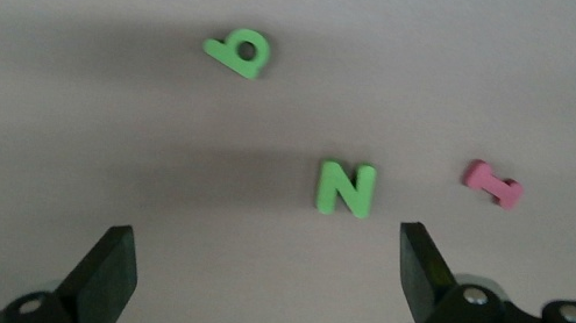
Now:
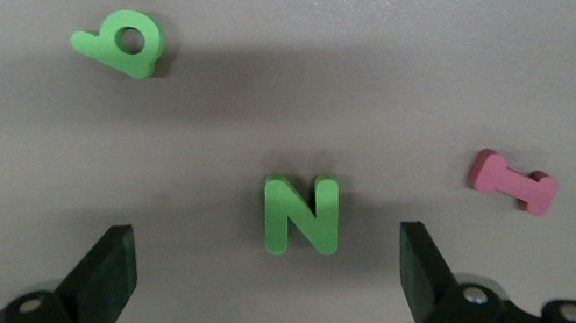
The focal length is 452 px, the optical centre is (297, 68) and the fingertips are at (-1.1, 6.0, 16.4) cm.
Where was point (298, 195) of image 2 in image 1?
[345, 175]
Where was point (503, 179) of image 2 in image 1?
[486, 181]
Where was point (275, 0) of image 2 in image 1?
[350, 36]
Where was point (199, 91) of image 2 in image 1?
[287, 92]
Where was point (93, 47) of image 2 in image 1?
[219, 51]
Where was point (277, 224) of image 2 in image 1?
[328, 193]
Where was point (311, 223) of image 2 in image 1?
[352, 195]
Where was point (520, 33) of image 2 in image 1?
[517, 81]
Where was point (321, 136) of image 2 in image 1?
[366, 135]
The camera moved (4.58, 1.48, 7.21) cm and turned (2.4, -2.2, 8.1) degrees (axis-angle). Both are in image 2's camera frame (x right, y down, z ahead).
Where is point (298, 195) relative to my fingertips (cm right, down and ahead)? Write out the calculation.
In image 1: (345, 175)
Lens distortion: small
Corrected for the turn = (345, 175) rotated by (-2.4, 2.2, -8.1) degrees = (379, 187)
Parallax in x = 379 - 298 = 81 px
Pixels from centre = 379 - 297 = 82 px
Depth = (focal length * move right - pixels from centre * move ahead) / parallax = (452 * 4.58 - 82 * 7.21) / 81 = (2070.16 - 591.22) / 81 = 1478.94 / 81 = 18.3 cm
Right of the camera = (x - centre x) * depth / focal length = (298 - 297) * 18.3 / 452 = 0.0 cm
Down from the camera = (y - centre y) * depth / focal length = (195 - 68) * 18.3 / 452 = 5.1 cm
From the fingertips = (right, down, depth) - fingertips = (0.0, 5.1, 18.3) - (-1.1, 6.0, 16.4) = (1.1, -0.9, 1.9) cm
Between the fingers? no
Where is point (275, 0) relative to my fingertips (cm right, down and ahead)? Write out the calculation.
In image 1: (350, 36)
Lens distortion: small
Corrected for the turn = (350, 36) rotated by (-2.4, 2.2, -8.1) degrees = (364, 46)
Parallax in x = 364 - 275 = 89 px
Pixels from centre = 364 - 297 = 67 px
Depth = (focal length * move right - pixels from centre * move ahead) / parallax = (452 * 4.58 - 67 * 7.21) / 89 = (2070.16 - 483.07) / 89 = 1587.09 / 89 = 17.8 cm
Right of the camera = (x - centre x) * depth / focal length = (275 - 297) * 17.8 / 452 = -0.9 cm
Down from the camera = (y - centre y) * depth / focal length = (0 - 68) * 17.8 / 452 = -2.7 cm
From the fingertips = (right, down, depth) - fingertips = (-0.9, -2.7, 17.8) - (-1.1, 6.0, 16.4) = (0.2, -8.7, 1.4) cm
Between the fingers? no
